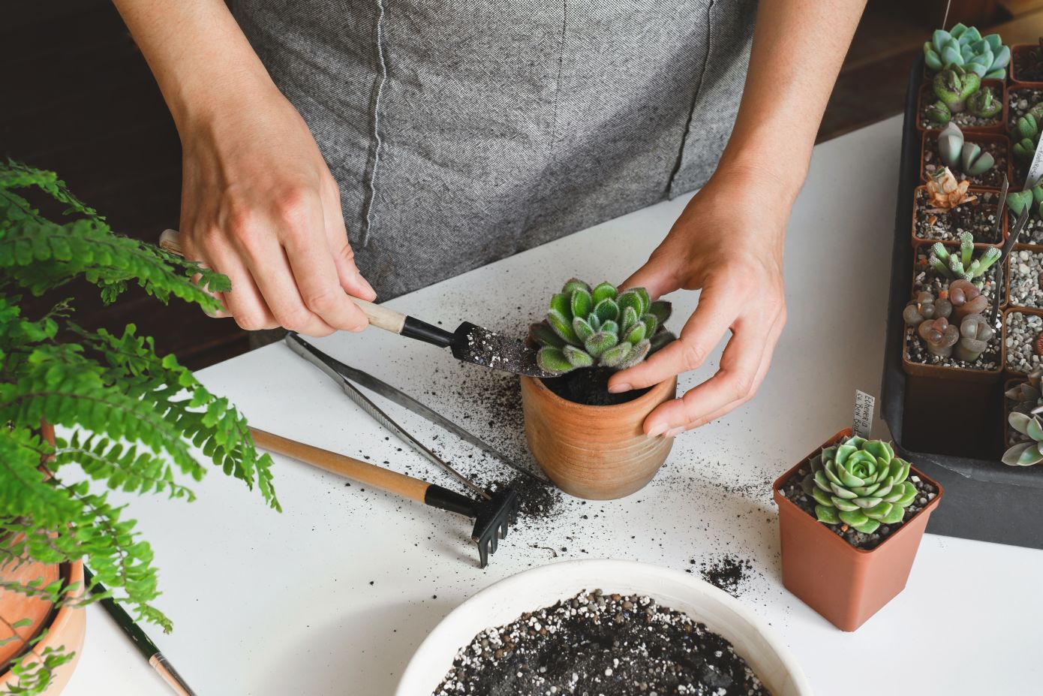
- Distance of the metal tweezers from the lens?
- 81.6 centimetres
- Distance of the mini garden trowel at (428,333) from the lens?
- 77.2 centimetres
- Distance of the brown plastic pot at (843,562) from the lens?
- 69.3 centimetres
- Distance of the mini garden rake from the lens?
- 76.2 centimetres
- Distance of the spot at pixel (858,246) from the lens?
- 91.6 centimetres
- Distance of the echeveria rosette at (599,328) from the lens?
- 72.2 centimetres
